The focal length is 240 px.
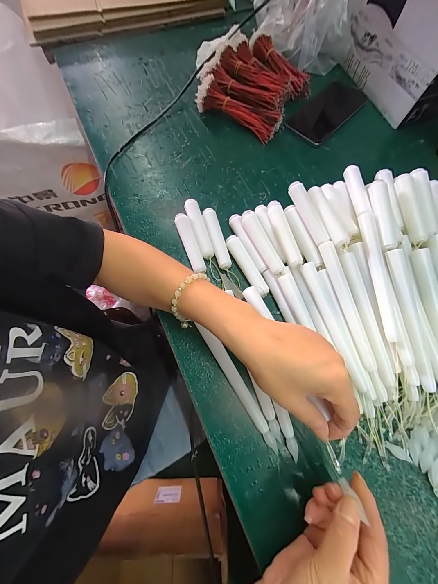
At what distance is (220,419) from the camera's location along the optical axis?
261 millimetres

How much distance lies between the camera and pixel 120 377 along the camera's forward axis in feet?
1.298

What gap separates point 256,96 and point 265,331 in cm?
40.9

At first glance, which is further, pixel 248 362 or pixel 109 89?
pixel 109 89

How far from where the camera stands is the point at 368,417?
25.6 cm

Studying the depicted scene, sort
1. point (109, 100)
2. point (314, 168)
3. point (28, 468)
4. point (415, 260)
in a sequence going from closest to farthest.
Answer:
point (28, 468)
point (415, 260)
point (314, 168)
point (109, 100)

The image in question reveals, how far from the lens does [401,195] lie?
0.290 m

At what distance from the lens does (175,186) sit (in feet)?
1.195

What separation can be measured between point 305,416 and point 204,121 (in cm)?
46.6

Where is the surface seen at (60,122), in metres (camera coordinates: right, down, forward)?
(-0.301, -0.322, 0.451)

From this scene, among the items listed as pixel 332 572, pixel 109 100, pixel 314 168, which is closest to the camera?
pixel 332 572

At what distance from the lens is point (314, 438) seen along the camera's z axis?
25.8 cm

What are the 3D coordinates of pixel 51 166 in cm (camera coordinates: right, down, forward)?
(-35.3, -26.6, 50.1)

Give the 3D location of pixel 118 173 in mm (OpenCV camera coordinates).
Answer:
(-161, -189, 379)

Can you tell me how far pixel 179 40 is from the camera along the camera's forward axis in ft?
1.559

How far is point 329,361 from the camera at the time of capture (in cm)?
18.3

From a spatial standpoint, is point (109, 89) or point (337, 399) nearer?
point (337, 399)

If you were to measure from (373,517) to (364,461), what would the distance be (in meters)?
0.072

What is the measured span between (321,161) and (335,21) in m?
0.208

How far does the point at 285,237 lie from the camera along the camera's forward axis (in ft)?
0.991

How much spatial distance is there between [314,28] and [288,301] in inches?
16.85

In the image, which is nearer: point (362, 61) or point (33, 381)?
point (33, 381)

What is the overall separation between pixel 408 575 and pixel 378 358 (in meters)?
0.198
